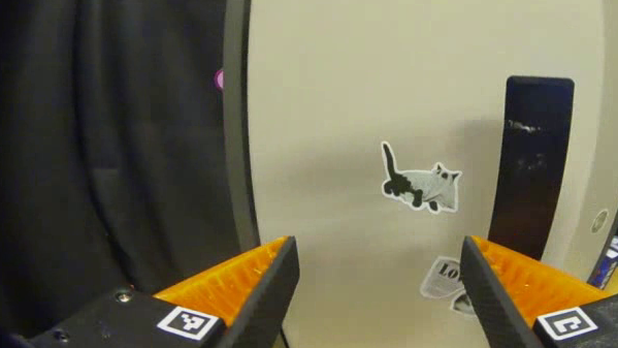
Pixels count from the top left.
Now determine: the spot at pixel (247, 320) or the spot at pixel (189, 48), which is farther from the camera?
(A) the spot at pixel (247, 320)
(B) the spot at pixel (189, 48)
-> (B)
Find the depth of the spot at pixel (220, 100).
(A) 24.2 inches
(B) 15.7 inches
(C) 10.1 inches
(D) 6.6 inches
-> (A)
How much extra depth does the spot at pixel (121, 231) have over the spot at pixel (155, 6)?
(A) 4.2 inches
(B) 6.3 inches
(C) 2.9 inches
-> (A)
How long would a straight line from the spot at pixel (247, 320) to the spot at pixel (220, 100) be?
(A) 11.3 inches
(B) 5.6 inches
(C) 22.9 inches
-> (C)
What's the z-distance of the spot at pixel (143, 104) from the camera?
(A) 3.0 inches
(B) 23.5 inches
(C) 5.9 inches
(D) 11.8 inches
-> (B)
